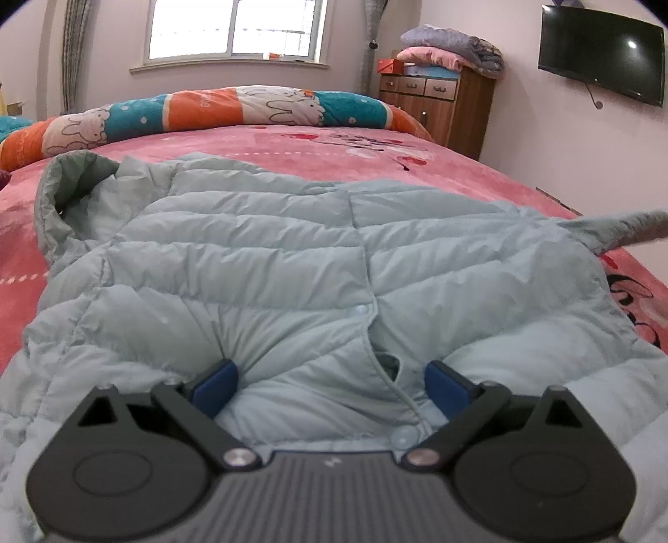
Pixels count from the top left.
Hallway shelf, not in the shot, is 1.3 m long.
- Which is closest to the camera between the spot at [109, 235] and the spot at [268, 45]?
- Looks like the spot at [109, 235].
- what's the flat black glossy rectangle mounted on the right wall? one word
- TV
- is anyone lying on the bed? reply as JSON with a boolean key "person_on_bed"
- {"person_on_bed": false}
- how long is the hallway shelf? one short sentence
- The hallway shelf is 1.3 m long.
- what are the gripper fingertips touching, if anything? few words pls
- a pale blue-grey puffer jacket
